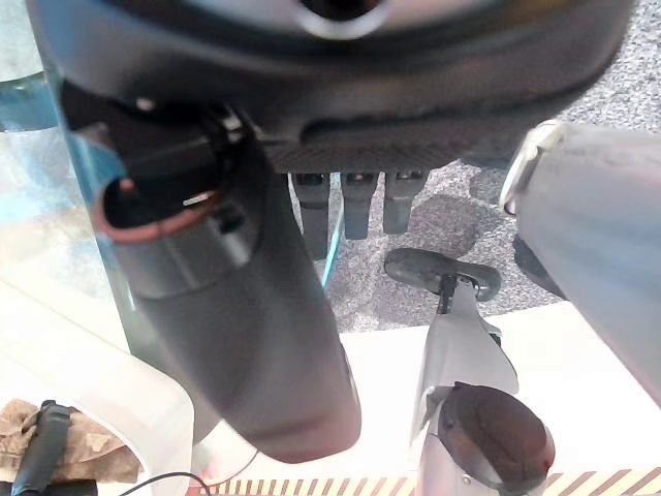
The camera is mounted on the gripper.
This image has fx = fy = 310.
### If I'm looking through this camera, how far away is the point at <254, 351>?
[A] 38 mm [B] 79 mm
B

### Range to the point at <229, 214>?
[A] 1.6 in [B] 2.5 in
B

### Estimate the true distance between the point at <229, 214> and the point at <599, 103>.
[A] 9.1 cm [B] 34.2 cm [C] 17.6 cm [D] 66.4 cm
D

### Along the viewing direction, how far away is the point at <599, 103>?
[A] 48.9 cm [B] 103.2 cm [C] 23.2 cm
A

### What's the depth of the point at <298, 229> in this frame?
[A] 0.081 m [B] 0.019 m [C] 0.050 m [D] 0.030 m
A

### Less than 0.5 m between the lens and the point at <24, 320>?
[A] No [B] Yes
B

